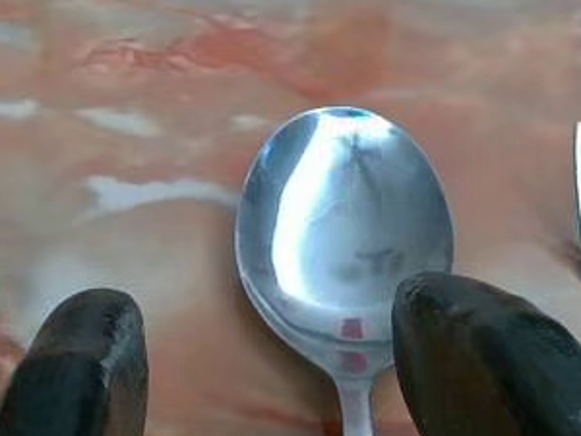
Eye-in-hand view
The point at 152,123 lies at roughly 19 centimetres from the camera.
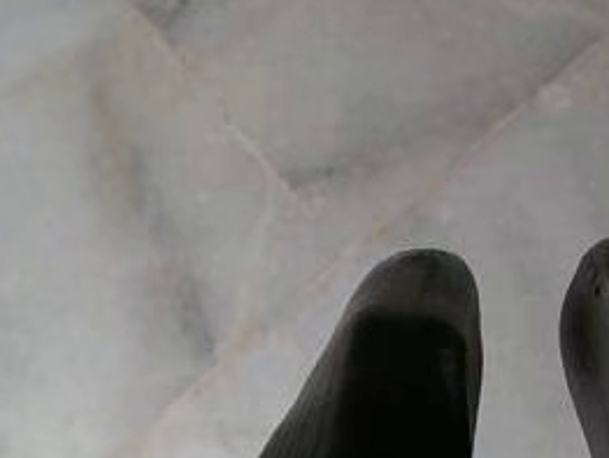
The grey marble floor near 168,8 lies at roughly 74 centimetres from the camera.
